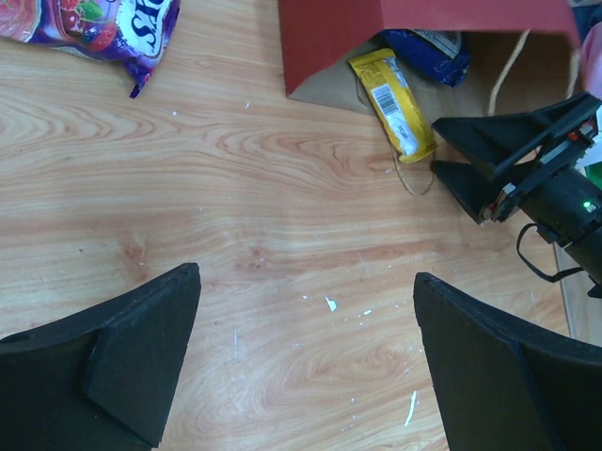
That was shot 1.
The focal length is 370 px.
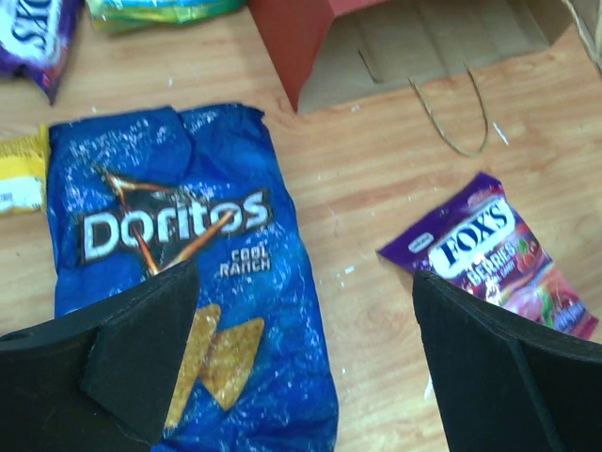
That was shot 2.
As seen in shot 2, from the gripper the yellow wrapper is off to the left.
